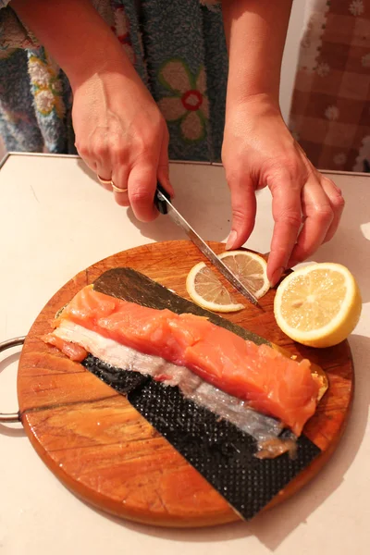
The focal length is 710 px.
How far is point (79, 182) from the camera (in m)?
0.693
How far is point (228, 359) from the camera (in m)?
0.494
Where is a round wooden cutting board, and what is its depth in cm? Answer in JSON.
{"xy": [123, 435], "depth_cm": 47.3}
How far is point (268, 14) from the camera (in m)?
0.595
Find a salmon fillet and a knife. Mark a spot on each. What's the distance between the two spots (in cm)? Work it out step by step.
Salmon fillet: at (201, 352), depth ~ 50.2 cm
Knife: at (199, 241), depth ~ 58.4 cm
Difference across the image ~ 8.3 cm
Depth difference = 58.4 - 50.2 = 8.2 cm
Distance = sqrt(difference across the image**2 + depth difference**2) = sqrt(8.3**2 + 8.2**2) = 11.7 cm
